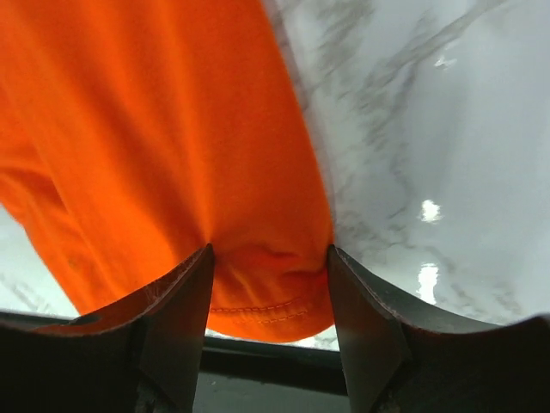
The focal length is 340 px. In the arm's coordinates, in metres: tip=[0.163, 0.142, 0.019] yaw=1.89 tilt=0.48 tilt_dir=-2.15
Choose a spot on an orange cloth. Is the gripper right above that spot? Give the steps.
Orange cloth: at (155, 141)
Where the gripper would land: (269, 254)
Error right in the picture ≈ -0.052 m
Error up in the picture ≈ 0.046 m
Picture right, in the arm's axes = (cos(yaw), sin(yaw)) = (cos(1.89), sin(1.89)) = (-0.314, 0.949)
Picture up, in the arm's axes = (-sin(yaw), cos(yaw)) = (-0.949, -0.314)
Move = error right * picture right + error up * picture up = -0.052 * (-0.314, 0.949) + 0.046 * (-0.949, -0.314) = (-0.027, -0.064) m
Goal = tip + move = (0.163, 0.142) + (-0.027, -0.064) = (0.136, 0.078) m
Distance to move = sqrt((-0.027)^2 + (-0.064)^2) = 0.069 m
Lined up (within 0.02 m)? 0.069 >= 0.02, so no
